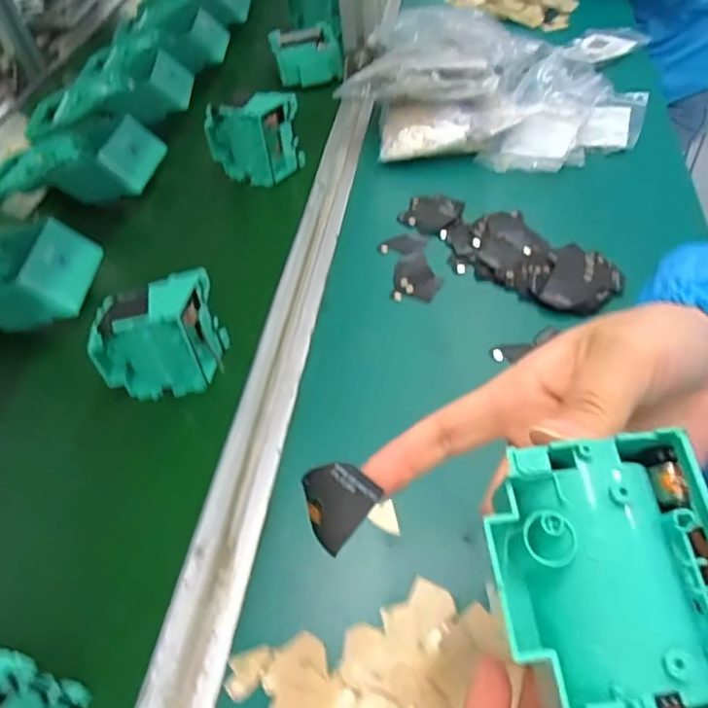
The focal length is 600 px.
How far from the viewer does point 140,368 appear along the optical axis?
40.5cm

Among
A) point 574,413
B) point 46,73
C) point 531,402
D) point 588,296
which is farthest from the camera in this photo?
point 46,73

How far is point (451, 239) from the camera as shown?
1.622 feet

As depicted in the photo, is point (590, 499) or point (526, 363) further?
point (526, 363)

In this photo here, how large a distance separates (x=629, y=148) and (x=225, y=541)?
19.21 inches

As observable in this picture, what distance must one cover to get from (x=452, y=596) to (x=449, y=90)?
436mm

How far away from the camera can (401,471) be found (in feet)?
0.722

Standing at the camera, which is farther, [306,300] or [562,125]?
[562,125]

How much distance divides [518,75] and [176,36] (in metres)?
0.415

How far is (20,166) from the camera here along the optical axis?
2.002ft

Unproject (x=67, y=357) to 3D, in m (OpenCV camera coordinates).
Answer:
(-0.226, 0.003, 0.473)

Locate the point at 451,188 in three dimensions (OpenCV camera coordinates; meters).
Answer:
(0.092, -0.156, 0.563)

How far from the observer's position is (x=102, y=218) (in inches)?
23.06

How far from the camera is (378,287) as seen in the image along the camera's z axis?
468 millimetres

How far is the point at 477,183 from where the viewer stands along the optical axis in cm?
55.9

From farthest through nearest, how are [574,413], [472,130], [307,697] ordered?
1. [472,130]
2. [307,697]
3. [574,413]

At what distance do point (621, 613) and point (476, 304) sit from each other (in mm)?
312

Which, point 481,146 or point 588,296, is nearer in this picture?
point 588,296

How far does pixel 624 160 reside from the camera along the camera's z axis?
0.551 m

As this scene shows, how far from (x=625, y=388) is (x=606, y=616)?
0.241 ft

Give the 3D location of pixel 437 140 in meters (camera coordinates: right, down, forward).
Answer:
(0.077, -0.197, 0.552)

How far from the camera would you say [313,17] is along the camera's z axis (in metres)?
0.758

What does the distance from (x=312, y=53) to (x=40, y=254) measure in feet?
1.405
